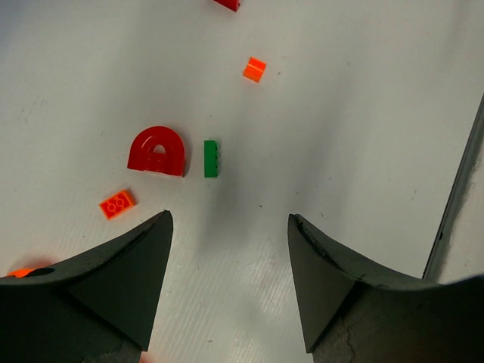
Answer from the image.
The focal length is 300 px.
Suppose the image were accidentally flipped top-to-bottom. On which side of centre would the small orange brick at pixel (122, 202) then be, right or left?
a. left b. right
a.
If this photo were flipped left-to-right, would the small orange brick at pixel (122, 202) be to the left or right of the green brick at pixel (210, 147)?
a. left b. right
b.
